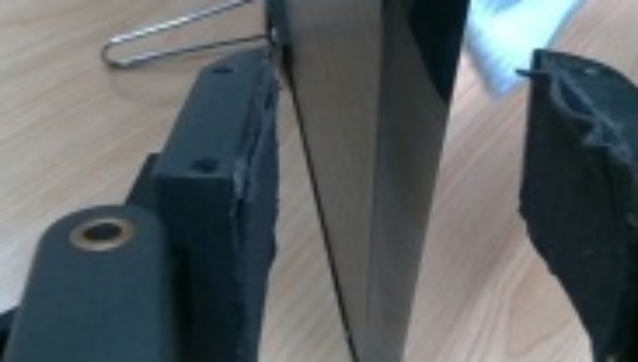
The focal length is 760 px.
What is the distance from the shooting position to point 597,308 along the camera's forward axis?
83 millimetres

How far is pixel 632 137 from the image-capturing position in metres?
0.078

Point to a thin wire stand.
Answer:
[186, 33]

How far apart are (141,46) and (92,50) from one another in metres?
0.019

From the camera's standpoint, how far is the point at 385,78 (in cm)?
9.1

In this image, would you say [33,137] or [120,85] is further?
[120,85]

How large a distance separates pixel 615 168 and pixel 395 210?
4.9cm

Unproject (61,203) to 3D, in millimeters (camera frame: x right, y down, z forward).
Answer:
(-86, 7, 253)

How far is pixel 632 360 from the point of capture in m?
0.080

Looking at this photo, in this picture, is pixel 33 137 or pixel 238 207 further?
pixel 33 137

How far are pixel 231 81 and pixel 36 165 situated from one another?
18.2 cm

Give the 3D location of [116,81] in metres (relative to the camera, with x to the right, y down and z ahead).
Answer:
(-0.077, -0.038, 0.287)

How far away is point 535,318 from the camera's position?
0.282 m

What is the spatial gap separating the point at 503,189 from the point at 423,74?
23.3 centimetres

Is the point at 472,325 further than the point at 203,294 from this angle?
Yes

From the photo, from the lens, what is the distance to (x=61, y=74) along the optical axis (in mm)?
281

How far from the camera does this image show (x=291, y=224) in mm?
274

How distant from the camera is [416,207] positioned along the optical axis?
0.121 meters
